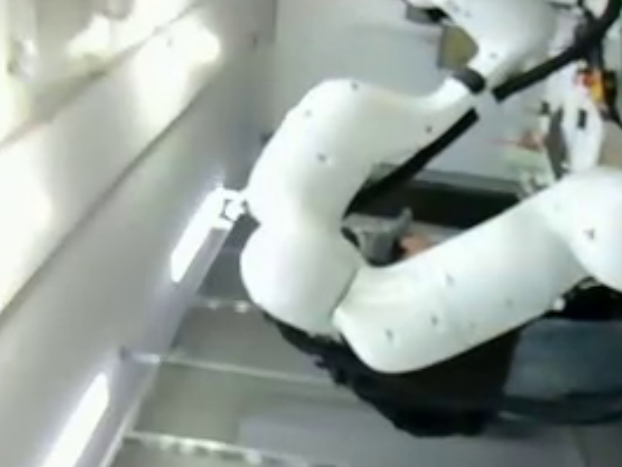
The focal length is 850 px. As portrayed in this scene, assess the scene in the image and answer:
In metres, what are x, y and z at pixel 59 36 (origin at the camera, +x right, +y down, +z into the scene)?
(-0.977, -0.755, 3.166)

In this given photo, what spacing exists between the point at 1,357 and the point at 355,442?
184.7 centimetres

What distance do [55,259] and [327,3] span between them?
9.794 feet

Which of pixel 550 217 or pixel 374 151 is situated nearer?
pixel 550 217

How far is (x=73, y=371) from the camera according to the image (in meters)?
3.614

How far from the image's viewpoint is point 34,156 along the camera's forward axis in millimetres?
3130

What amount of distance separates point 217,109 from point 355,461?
2.154m

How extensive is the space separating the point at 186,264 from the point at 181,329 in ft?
1.167

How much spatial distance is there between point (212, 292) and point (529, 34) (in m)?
3.989

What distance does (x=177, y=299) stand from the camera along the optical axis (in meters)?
4.575

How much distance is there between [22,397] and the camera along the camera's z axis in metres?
3.231

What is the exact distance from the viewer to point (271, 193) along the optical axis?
946 mm

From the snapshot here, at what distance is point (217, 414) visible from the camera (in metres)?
4.235

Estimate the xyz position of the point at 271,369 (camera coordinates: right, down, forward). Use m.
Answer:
(-0.217, 0.705, 4.455)

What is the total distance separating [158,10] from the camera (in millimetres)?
3960

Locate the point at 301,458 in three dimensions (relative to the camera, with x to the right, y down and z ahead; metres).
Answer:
(-0.061, 1.081, 4.059)

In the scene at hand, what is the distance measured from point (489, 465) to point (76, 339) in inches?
82.16

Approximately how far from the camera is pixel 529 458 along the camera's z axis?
4.155 m

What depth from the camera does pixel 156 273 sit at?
4.409m
